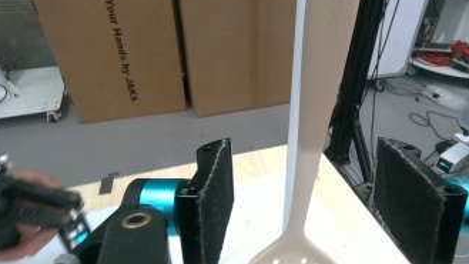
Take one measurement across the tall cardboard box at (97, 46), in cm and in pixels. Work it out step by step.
Actual span ≈ 61.3 cm
Endpoints: (52, 52), (175, 36)
Span in pixels = sqrt((175 - 52)^2 + (52 - 36)^2) = 124 px
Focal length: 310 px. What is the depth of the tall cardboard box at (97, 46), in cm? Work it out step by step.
Depth = focal length * actual span / span in pixels = 310 * 61.3 / 124 = 153.2 cm
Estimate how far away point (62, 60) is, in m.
1.59
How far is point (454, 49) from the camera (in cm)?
243.0
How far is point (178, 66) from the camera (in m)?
1.83
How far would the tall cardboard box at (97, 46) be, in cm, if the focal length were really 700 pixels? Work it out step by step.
Depth = focal length * actual span / span in pixels = 700 * 61.3 / 124 = 346.0 cm
